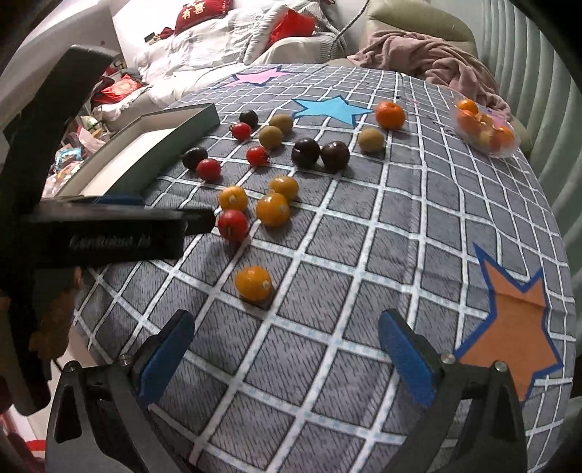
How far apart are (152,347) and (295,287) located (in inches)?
3.38

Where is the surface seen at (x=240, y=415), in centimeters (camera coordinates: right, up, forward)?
(-2.3, -8.7, 9.2)

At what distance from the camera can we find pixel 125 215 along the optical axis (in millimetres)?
76

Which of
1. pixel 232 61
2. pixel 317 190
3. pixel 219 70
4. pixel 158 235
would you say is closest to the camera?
pixel 158 235

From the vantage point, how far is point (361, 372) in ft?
0.324

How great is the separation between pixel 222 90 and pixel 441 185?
0.485m

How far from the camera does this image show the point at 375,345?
106 millimetres

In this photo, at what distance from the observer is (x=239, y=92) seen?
373 millimetres

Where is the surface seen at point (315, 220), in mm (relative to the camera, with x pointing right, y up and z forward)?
(22, 20, 158)

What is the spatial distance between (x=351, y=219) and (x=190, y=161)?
0.170 metres

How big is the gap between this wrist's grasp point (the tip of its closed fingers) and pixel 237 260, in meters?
0.047

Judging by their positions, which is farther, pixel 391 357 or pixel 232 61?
pixel 232 61

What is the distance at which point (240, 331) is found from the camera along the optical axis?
121mm

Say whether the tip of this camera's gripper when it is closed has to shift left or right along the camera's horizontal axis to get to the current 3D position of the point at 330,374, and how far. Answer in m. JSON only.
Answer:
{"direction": "right", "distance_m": 0.022}

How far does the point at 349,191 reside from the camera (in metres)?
0.172

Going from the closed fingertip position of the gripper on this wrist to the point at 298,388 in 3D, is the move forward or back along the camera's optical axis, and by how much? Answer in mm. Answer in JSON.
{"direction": "back", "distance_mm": 30}

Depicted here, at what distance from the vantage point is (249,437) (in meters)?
0.084

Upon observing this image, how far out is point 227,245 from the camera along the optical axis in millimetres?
155

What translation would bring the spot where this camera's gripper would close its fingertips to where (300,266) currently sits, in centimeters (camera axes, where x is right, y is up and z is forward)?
(0.8, 2.5, 0.9)

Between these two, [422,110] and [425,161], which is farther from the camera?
[422,110]

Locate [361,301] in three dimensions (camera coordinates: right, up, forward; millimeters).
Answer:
(44, -30, 121)

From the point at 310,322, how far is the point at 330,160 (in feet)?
0.435

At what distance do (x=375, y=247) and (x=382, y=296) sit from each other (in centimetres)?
3.4

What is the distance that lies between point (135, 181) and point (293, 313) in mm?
207

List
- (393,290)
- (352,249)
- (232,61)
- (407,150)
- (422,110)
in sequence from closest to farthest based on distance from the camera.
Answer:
(393,290)
(352,249)
(407,150)
(422,110)
(232,61)

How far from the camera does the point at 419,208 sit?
0.506 feet

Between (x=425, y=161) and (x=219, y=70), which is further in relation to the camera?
(x=219, y=70)
